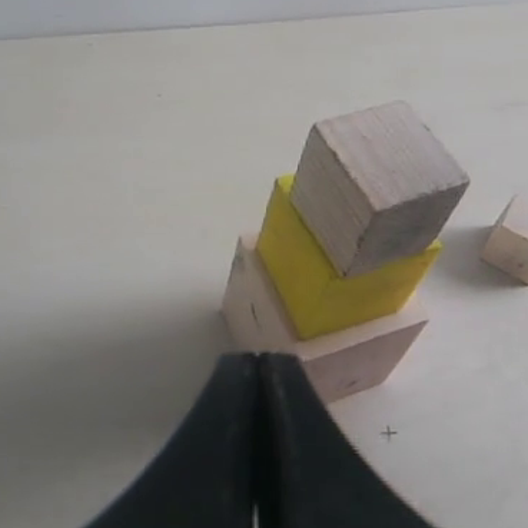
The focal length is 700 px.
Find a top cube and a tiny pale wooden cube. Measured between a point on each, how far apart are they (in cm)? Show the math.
Top cube: pixel (378, 189), depth ≈ 27.6 cm
Tiny pale wooden cube: pixel (527, 232), depth ≈ 48.0 cm
Gap in the image plane ≈ 13.8 cm
Depth gap = 48.0 - 27.6 = 20.4 cm
Total distance = √(gap in the image plane² + depth gap²) = √(13.8² + 20.4²) = 24.6 cm
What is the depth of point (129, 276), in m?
0.451
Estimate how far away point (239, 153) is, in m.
0.536
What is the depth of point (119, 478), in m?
0.373
